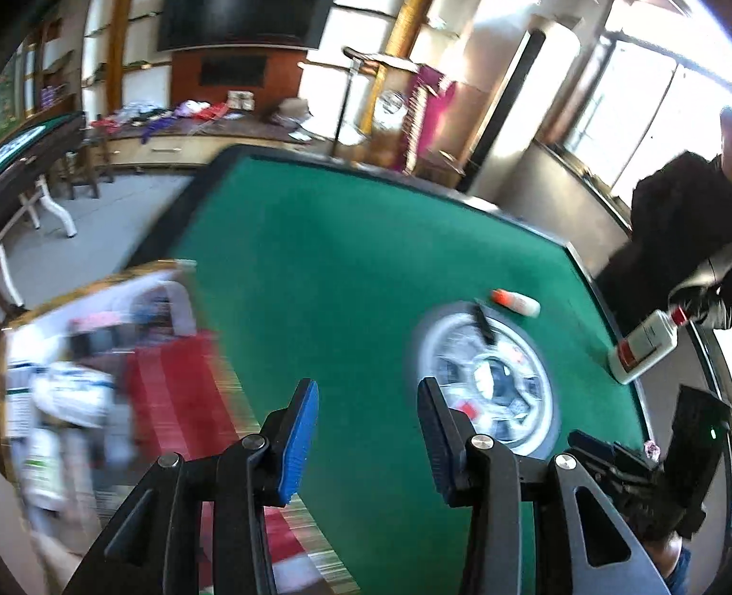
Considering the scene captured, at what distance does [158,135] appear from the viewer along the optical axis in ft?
4.406

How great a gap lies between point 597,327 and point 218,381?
2.102 feet

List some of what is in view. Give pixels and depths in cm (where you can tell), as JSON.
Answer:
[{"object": "orange cap", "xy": [502, 296], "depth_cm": 38.9}, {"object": "green table", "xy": [316, 257], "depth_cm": 35.1}, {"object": "larger white bottle", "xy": [646, 340]}]

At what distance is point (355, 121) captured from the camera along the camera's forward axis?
1815 millimetres

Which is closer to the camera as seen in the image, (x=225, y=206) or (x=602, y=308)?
(x=225, y=206)

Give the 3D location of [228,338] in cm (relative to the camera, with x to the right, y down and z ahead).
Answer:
(-12.8, 3.7, 25.1)

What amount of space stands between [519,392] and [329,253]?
11.38 inches

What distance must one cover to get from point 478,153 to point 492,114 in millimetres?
295

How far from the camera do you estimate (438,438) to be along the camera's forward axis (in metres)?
0.080

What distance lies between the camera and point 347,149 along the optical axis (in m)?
1.492

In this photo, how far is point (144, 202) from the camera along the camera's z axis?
4.386ft

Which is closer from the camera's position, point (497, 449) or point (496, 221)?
point (497, 449)

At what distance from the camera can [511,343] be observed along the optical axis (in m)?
0.350

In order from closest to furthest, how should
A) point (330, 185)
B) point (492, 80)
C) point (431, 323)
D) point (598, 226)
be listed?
point (431, 323), point (330, 185), point (598, 226), point (492, 80)

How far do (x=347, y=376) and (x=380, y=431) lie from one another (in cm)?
5.9

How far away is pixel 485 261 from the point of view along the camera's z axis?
456 mm

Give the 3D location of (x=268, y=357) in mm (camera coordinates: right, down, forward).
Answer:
(-89, 54, 252)

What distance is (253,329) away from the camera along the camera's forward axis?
0.871 feet
